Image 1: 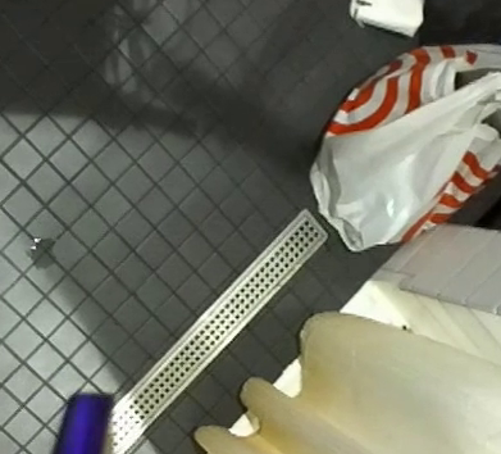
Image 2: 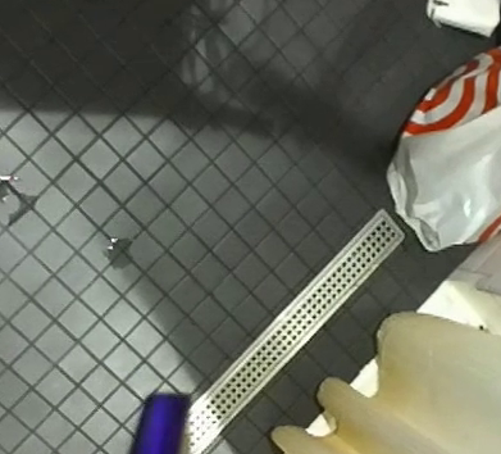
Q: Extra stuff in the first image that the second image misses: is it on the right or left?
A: Right.
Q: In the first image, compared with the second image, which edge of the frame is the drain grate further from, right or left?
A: Right.
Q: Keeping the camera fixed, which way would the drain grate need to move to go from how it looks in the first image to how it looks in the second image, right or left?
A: Right.
